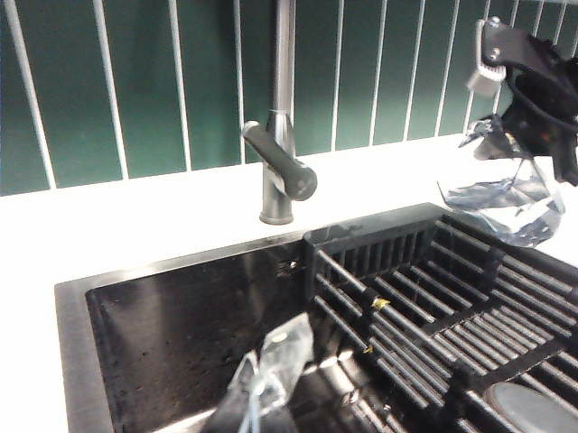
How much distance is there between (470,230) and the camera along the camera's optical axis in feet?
1.744

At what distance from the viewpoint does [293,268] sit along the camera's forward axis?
49.5 centimetres

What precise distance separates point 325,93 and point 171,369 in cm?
42.1

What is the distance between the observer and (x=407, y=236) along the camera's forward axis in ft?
1.791

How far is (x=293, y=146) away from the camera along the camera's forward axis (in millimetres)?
502

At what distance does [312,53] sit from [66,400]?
1.597ft

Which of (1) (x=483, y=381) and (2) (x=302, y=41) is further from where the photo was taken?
(2) (x=302, y=41)

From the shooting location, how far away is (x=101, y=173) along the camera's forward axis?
1.604 ft

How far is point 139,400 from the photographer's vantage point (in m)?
0.450

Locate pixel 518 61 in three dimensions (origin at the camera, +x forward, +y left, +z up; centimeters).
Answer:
(32.7, -17.6, 12.4)

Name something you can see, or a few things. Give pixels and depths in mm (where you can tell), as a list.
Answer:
- sink (74,311): 349 mm
- faucet (283,153): 433 mm
- white tabletop (136,225): 513 mm
- mug (506,203)
- rack (433,306): 502 mm

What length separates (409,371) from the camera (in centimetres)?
37.7

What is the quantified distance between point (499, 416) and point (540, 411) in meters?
0.063

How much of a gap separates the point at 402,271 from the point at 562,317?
0.619ft

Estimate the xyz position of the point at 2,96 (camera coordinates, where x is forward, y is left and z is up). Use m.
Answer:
(0.413, 0.297, 0.123)

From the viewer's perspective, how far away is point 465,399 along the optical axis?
31.5cm

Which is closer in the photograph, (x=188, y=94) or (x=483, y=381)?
(x=483, y=381)

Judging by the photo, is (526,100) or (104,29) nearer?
(526,100)
